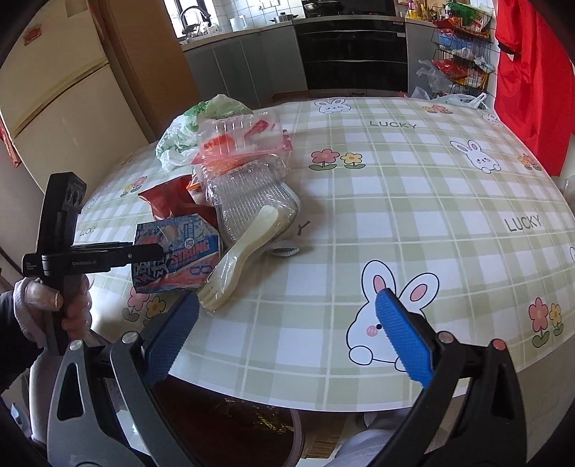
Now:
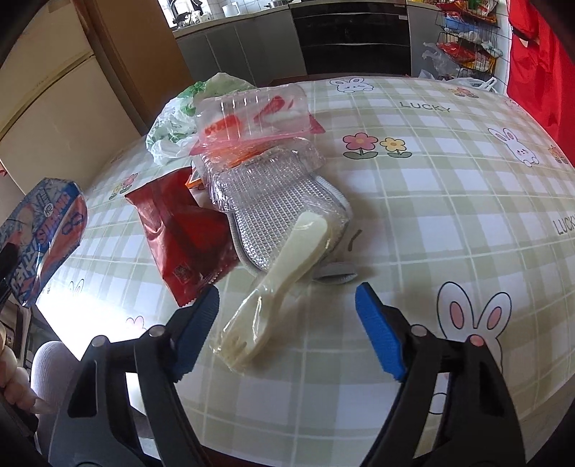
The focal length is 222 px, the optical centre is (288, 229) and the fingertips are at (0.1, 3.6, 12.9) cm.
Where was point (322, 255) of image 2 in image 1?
[274, 235]
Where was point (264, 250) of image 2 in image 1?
[237, 232]
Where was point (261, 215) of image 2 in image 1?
[239, 209]
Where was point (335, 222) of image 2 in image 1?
[286, 212]
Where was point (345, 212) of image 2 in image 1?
[296, 207]
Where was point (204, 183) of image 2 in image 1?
[201, 186]
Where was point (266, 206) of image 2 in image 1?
[242, 203]
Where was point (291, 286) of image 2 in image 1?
[250, 255]
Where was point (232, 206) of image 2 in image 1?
[219, 202]
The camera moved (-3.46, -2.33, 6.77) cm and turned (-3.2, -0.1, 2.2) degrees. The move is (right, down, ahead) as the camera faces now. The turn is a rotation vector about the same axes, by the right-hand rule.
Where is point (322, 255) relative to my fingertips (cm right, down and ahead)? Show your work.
Match in image 1: (274, 235)
Lens distortion: small
Without the rotation = (274, 235) rotated by (3.2, 0.1, -2.2) degrees = (274, 223)
Parallax in x = 274 − 322 = -48 px
Pixels from centre = 274 − 288 = -14 px
Depth = (focal length × move right − pixels from centre × move ahead) / parallax = (222 × (-3.46) − (-14) × 6.77) / (-48) = (-768.12 − (-94.78)) / (-48) = -673.34 / (-48) = 14.0 cm
Right of the camera = (x − centre x) × depth / focal length = (322 − 288) × 14.0 / 222 = 2.1 cm
Down from the camera = (y − centre y) × depth / focal length = (255 − 229) × 14.0 / 222 = 1.6 cm
From the fingertips = (right, down, depth) − fingertips = (2.1, 1.6, 14.0) − (0.1, 3.6, 12.9) = (2.0, -2.0, 1.1) cm
Between the fingers? no
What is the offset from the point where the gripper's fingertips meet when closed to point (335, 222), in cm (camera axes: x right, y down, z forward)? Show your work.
Match in image 1: (286, 212)
Lens distortion: small
Without the rotation = (286, 212) rotated by (3.2, 0.1, -2.2) degrees = (285, 200)
Parallax in x = 285 − 335 = -50 px
Pixels from centre = 285 − 288 = -3 px
Depth = (focal length × move right − pixels from centre × move ahead) / parallax = (222 × (-3.46) − (-3) × 6.77) / (-50) = (-768.12 − (-20.31)) / (-50) = -747.81 / (-50) = 15.0 cm
Right of the camera = (x − centre x) × depth / focal length = (335 − 288) × 15.0 / 222 = 3.2 cm
Down from the camera = (y − centre y) × depth / focal length = (222 − 229) × 15.0 / 222 = -0.5 cm
From the fingertips = (right, down, depth) − fingertips = (3.2, -0.5, 15.0) − (0.1, 3.6, 12.9) = (3.1, -4.1, 2.1) cm
Between the fingers? no
